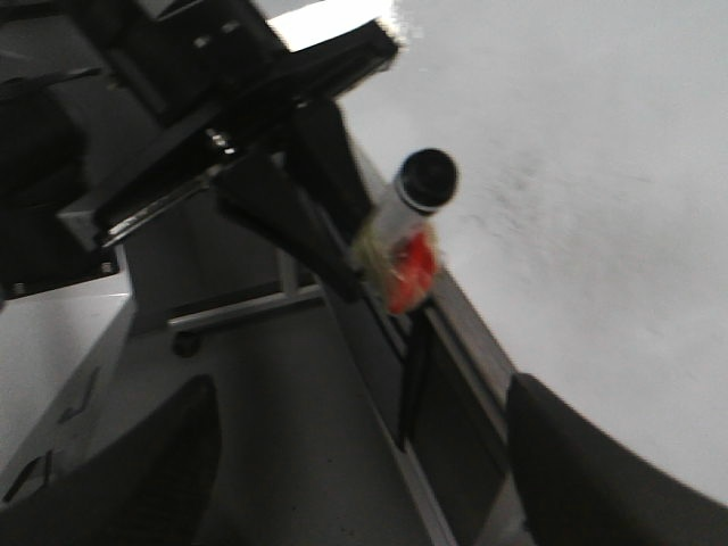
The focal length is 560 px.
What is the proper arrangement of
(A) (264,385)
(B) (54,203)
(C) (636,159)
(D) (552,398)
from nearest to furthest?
(D) (552,398)
(C) (636,159)
(B) (54,203)
(A) (264,385)

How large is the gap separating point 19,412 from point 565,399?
0.420 m

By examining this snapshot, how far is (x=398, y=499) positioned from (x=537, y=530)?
1.121 meters

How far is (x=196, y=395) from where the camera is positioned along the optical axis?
0.098m

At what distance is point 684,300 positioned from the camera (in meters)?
0.265

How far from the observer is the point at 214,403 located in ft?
0.324

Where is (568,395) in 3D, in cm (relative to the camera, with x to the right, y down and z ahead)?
(10.4, 7.0, 29.2)

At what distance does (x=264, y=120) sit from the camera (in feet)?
0.721

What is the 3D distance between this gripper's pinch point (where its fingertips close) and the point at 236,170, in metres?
0.114

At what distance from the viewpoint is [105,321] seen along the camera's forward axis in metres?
0.481

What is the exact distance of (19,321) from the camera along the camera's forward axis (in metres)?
0.471

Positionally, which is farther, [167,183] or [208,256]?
[208,256]

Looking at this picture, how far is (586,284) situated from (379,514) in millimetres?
958

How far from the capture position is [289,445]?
1.215 m

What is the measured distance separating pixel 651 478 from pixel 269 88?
0.178 m

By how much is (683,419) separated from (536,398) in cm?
19.3

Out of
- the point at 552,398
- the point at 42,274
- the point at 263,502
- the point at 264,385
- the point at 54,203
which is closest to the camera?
the point at 552,398

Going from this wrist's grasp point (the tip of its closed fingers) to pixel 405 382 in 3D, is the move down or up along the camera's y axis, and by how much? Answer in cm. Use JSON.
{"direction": "down", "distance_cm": 10.3}

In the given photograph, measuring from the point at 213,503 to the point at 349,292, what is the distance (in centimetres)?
13.1

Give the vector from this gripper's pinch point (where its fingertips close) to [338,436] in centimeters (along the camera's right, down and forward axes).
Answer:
(-6.7, 35.3, 111.2)

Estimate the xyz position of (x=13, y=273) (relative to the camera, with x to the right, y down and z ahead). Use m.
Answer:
(-0.287, 0.010, 0.454)

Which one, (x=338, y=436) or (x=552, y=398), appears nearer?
(x=552, y=398)

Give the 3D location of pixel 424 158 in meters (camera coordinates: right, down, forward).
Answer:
(0.014, -0.026, 0.143)

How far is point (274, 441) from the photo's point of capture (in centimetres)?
121.8

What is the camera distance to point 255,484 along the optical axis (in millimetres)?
1157

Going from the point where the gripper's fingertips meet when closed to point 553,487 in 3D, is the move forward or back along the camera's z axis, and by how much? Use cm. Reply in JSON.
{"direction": "back", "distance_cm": 2.3}
